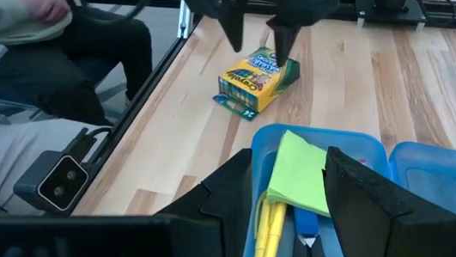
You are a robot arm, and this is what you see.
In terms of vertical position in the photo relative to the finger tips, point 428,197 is further down.
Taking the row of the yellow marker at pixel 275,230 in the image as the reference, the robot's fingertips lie above it.
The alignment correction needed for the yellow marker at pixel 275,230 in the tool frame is 0.1 centimetres to the right and 13.5 centimetres down.
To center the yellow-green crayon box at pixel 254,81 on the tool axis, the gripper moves 2.1 centimetres to the left and 3.4 centimetres down.
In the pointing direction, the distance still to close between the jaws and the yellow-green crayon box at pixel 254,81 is 26.3 centimetres.
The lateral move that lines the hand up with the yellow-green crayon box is 2.1 centimetres to the left.
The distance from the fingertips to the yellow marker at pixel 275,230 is 17.1 centimetres.
